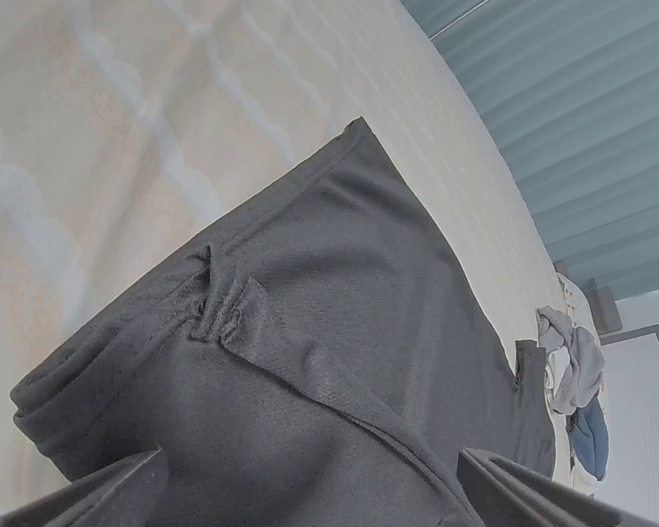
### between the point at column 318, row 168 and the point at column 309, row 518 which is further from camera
The point at column 318, row 168.

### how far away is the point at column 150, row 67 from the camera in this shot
Approximately 146 millimetres.

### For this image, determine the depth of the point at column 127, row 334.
Approximately 92 millimetres.

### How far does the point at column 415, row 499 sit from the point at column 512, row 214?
Approximately 806 millimetres.

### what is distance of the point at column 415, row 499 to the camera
Approximately 161 millimetres.

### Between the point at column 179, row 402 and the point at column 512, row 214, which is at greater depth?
The point at column 512, row 214.

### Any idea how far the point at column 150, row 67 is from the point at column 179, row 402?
Approximately 172 millimetres.

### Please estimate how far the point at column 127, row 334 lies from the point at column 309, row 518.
Approximately 110 millimetres.

